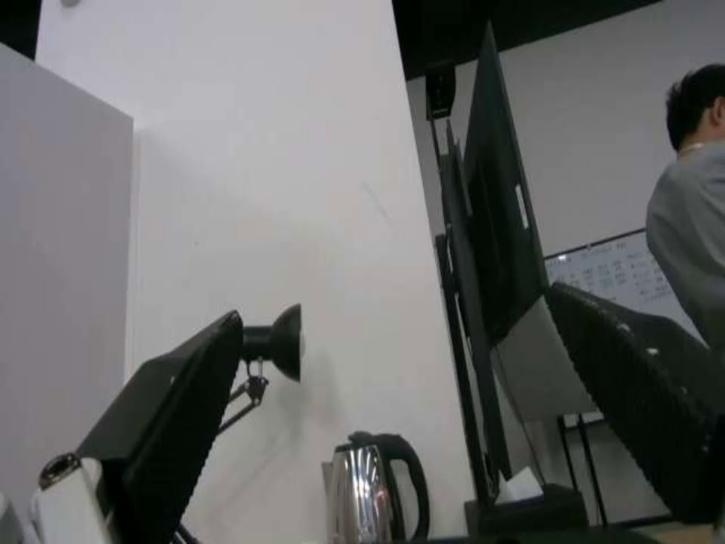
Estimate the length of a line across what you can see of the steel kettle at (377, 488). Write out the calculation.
True span ~ 20.1 cm
Endpoints: (328, 488), (427, 488)
Apparent span = 427 - 328 = 99 px
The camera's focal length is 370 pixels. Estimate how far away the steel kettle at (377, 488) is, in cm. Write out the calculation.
Distance from the camera = focal length * true span / apparent span = 370 * 20.1 / 99 = 75.1 cm
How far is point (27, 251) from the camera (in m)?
0.82
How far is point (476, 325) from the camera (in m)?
0.98
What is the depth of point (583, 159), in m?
3.23
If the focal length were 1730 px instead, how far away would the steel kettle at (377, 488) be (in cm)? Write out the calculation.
Distance from the camera = focal length * true span / apparent span = 1730 * 20.1 / 99 = 351.2 cm
